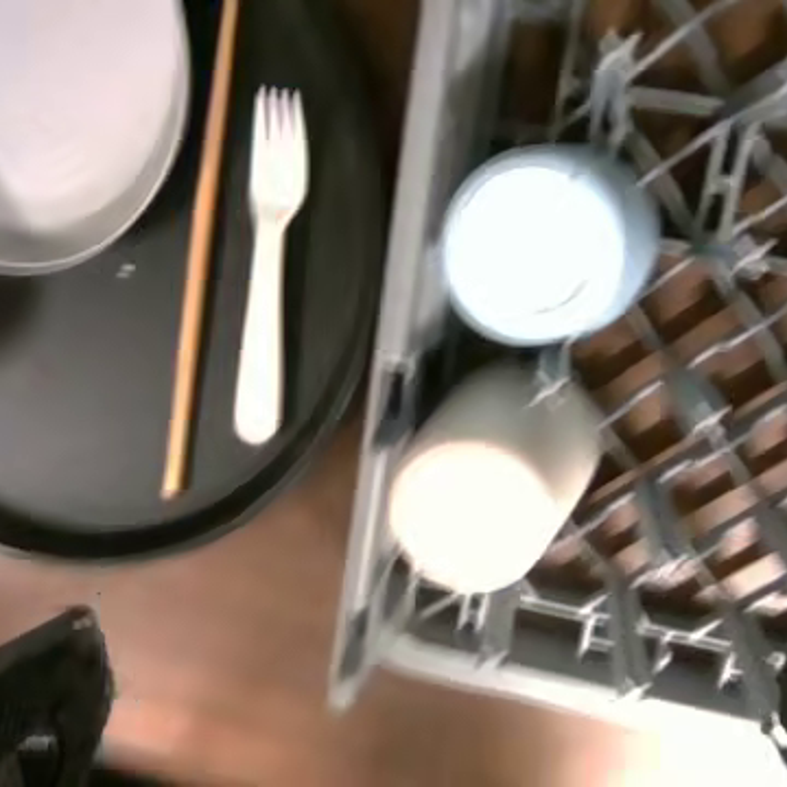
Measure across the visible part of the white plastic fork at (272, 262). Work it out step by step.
Actual size ~ 16.5 cm
Endpoints: (261, 443), (284, 89)
Size in the image = sqrt((284 - 261)**2 + (443 - 89)**2) = 355 px
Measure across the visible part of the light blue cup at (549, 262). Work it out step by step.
Actual size ~ 5.9 cm
Endpoints: (549, 145), (549, 342)
Size in the image = 342 - 145 = 197 px
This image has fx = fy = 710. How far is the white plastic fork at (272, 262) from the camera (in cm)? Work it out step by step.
Depth = focal length * actual size / size in the image = 710 * 16.5 / 355 = 33.0 cm
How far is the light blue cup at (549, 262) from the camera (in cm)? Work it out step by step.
Depth = focal length * actual size / size in the image = 710 * 5.9 / 197 = 21.3 cm
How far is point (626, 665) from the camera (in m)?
0.270
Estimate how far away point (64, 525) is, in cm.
39.2
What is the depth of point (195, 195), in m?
0.336
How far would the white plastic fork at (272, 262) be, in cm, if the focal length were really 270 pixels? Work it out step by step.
Depth = focal length * actual size / size in the image = 270 * 16.5 / 355 = 12.5 cm
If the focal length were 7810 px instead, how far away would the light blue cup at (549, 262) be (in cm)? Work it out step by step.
Depth = focal length * actual size / size in the image = 7810 * 5.9 / 197 = 233.9 cm
